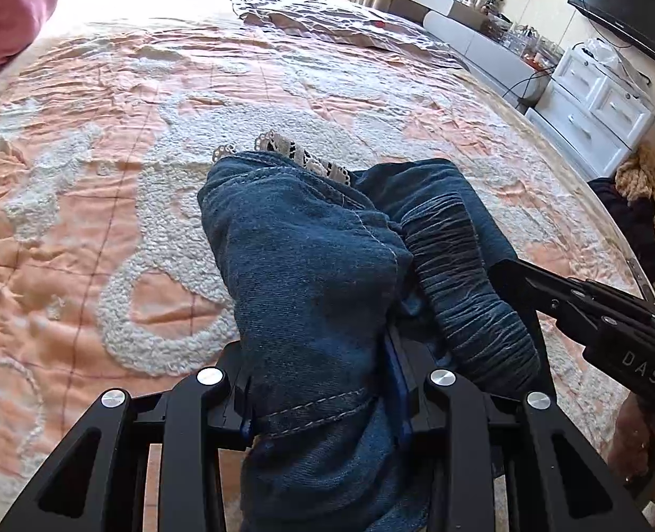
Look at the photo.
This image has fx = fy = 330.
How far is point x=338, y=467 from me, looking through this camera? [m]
0.082
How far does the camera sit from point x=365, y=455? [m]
0.085
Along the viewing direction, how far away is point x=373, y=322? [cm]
10.9
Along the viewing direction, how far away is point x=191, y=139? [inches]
12.0
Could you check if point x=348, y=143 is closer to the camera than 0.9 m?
Yes
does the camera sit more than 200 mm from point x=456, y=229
No
